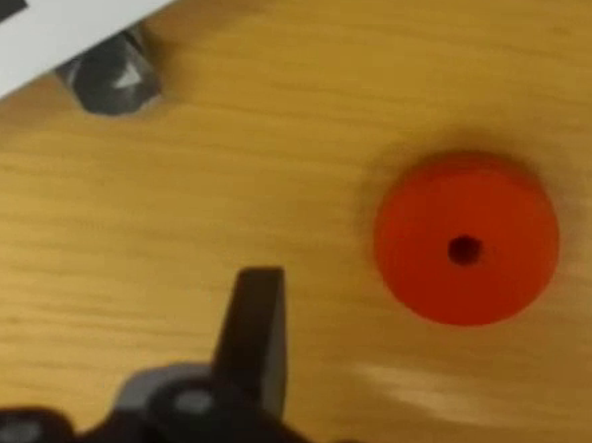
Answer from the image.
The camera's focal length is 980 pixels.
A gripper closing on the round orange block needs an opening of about 3.6 centimetres.
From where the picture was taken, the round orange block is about 19.2 centimetres away.
